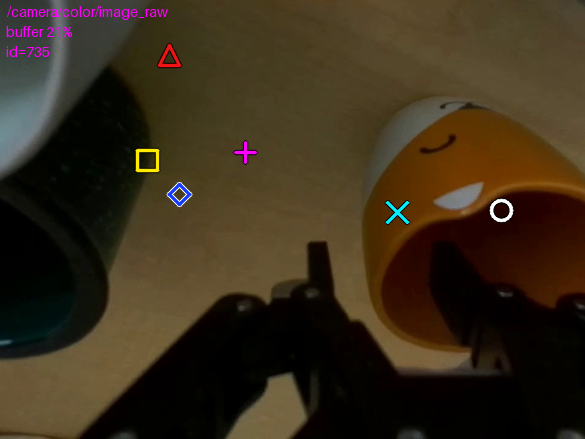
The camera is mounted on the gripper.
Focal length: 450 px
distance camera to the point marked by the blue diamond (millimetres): 236
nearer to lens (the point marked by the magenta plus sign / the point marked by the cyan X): point marked by the cyan X
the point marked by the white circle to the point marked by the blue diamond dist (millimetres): 158
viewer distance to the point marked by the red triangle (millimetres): 189
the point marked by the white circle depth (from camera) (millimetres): 198
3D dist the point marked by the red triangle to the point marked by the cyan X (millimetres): 117
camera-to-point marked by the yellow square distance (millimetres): 212
